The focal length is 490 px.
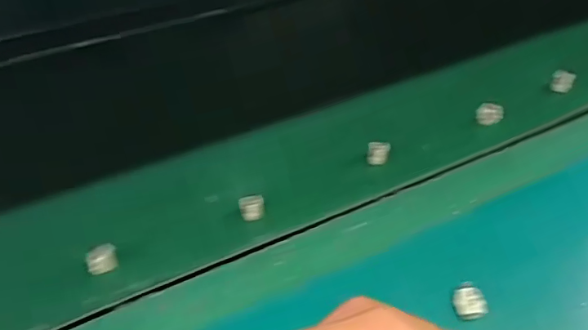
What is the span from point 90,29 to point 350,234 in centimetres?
100.5

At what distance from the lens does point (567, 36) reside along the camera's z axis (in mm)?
647

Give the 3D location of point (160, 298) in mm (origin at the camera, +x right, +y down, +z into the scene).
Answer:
(-111, 111, 413)

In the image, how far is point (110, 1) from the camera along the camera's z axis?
1254 mm

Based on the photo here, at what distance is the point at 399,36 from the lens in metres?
1.330

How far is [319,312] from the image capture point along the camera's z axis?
470 millimetres

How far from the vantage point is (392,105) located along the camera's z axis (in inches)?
24.41

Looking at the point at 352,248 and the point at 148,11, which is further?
the point at 148,11

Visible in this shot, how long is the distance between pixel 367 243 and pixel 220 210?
148mm

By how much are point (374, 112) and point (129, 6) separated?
91.8cm

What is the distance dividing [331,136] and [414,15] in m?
0.837

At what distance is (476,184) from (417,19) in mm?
928

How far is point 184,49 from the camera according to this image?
0.627 metres

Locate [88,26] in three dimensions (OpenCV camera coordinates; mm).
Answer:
(-499, -337, 1213)

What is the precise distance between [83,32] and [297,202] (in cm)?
89.0

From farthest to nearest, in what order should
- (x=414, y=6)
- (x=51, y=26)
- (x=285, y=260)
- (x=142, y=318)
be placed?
(x=414, y=6)
(x=51, y=26)
(x=285, y=260)
(x=142, y=318)

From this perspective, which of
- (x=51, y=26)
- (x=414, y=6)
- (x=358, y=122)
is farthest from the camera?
(x=414, y=6)

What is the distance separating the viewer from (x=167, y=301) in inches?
16.36

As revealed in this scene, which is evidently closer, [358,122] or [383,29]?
[358,122]

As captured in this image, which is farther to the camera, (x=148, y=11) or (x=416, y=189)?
(x=148, y=11)

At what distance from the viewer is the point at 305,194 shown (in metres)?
0.588

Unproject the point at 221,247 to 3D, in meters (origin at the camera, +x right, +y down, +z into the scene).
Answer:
(-0.066, 0.076, 0.451)

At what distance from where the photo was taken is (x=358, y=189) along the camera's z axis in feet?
1.939
